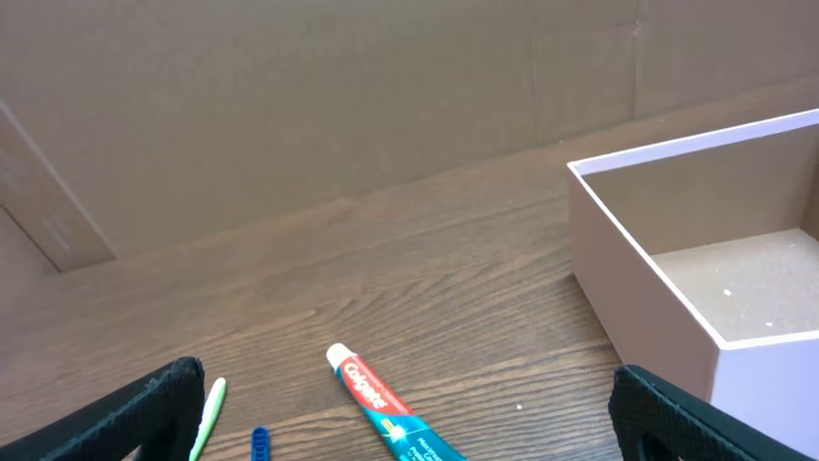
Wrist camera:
Tell me the along-axis distance from the gripper's tips to the toothpaste tube at column 413, row 442. Reply in plain English.
Answer:
About 96 millimeters.
Estimate the vertical offset, in the tool frame, from the end-effector axis to the toothpaste tube at column 413, row 442. Reply in plain English.
Answer:
Looks like 149 millimeters down.
